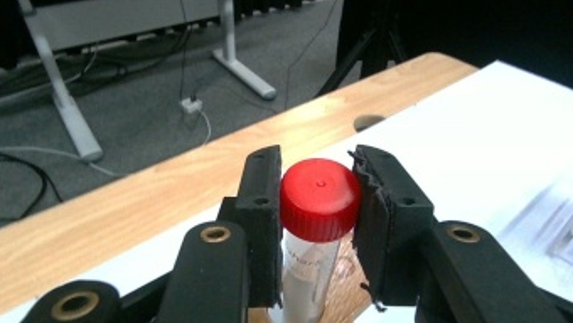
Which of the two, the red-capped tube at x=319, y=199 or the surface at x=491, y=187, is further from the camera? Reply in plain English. Between the red-capped tube at x=319, y=199 and the surface at x=491, y=187, the one lying at greater depth is the surface at x=491, y=187.
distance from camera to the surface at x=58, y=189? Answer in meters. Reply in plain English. Seen from the camera, the surface at x=58, y=189 lies at a depth of 1.123 m.
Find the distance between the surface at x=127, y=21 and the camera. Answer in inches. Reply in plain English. In camera coordinates, the surface at x=127, y=21 has a depth of 55.2 in.
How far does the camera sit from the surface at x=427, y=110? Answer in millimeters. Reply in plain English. The surface at x=427, y=110 sits 420 mm from the camera.
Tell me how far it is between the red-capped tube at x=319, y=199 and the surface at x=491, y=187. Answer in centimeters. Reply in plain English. The straight-line distance between the red-capped tube at x=319, y=199 and the surface at x=491, y=187 is 29.6 cm.
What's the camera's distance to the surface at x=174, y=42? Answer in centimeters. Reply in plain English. From the viewpoint of this photo, the surface at x=174, y=42 is 191.7 cm away.
